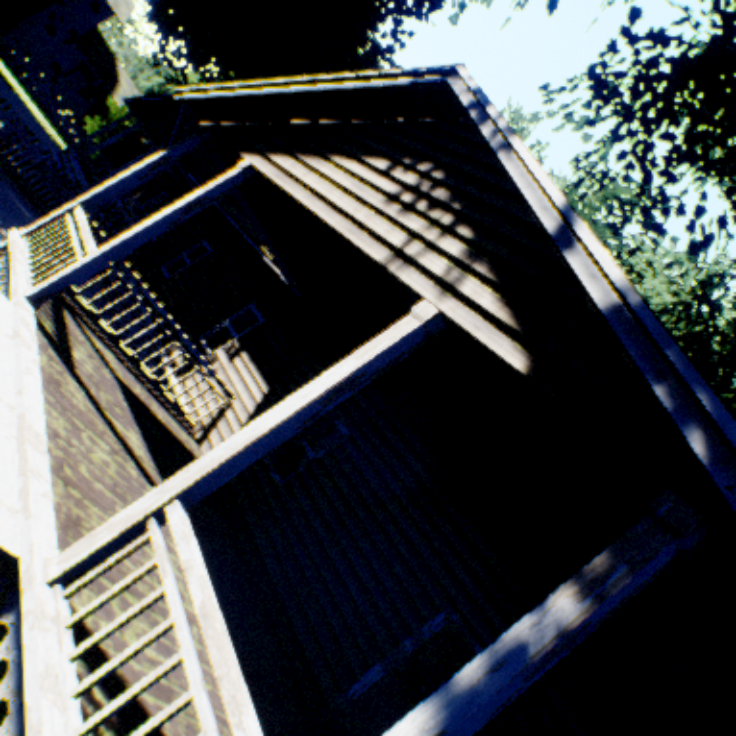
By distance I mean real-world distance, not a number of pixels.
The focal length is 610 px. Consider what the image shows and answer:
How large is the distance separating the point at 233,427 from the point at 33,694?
30.3 ft

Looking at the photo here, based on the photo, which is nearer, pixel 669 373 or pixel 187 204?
pixel 669 373

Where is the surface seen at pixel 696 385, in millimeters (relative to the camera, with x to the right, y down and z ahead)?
(1552, 79, 2780)

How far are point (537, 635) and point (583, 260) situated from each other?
2.24 m

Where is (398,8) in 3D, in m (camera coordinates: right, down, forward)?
(1.55, -17.17, 28.88)

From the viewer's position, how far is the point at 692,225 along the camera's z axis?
8769 mm

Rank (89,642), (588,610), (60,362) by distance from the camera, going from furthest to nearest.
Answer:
(60,362) → (89,642) → (588,610)

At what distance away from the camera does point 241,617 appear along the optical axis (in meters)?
8.15

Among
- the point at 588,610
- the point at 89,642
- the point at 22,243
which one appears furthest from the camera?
the point at 22,243

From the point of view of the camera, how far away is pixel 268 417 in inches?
189

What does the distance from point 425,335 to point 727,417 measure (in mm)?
2621

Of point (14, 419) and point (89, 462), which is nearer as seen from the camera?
point (14, 419)

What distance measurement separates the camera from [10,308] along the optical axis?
7834 mm

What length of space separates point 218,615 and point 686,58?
9195 millimetres

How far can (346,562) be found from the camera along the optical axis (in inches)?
379

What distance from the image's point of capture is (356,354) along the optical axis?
4907 mm

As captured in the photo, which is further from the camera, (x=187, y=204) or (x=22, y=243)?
(x=22, y=243)

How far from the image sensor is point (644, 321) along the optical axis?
317 cm

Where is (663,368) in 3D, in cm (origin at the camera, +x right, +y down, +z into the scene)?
(152, 0, 302)

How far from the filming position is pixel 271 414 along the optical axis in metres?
4.81

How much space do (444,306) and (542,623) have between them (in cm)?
261

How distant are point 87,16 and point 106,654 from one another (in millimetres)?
52465

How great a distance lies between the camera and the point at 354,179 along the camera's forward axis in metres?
7.11
